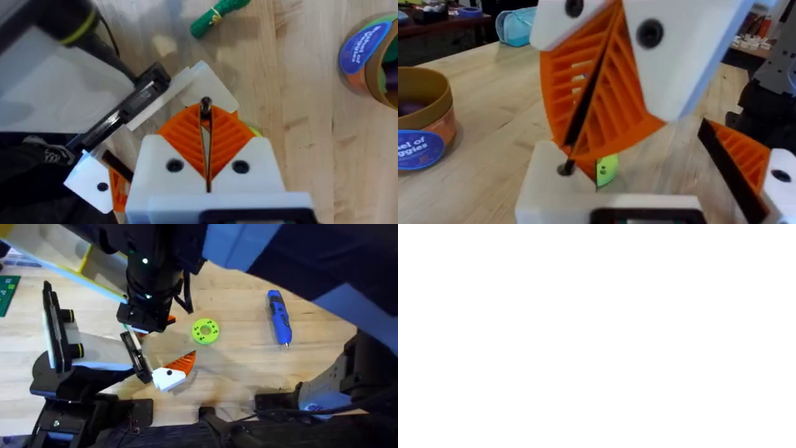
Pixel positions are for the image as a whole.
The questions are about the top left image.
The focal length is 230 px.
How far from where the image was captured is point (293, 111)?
1.358 ft

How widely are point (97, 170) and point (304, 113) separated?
35.4 centimetres

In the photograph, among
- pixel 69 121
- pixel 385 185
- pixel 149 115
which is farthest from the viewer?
pixel 385 185

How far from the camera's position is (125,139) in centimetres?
41.6

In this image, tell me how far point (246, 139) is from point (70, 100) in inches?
4.37

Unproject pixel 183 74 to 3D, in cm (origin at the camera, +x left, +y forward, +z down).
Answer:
(1.7, 20.9, -3.1)

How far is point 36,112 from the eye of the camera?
129 mm

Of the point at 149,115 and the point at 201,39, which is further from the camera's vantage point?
the point at 201,39

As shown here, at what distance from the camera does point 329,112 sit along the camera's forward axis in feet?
1.376

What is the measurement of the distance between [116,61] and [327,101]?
14.64 inches

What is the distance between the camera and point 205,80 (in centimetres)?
20.5

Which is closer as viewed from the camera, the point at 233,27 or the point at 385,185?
the point at 233,27

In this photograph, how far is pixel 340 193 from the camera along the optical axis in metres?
0.485

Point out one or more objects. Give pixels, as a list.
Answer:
- dark screw [206,103]

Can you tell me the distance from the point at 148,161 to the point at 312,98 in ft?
1.206

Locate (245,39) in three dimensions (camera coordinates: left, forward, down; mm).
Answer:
(-70, 369, -112)

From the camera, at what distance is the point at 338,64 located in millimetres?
390

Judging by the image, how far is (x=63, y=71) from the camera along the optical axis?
123 mm
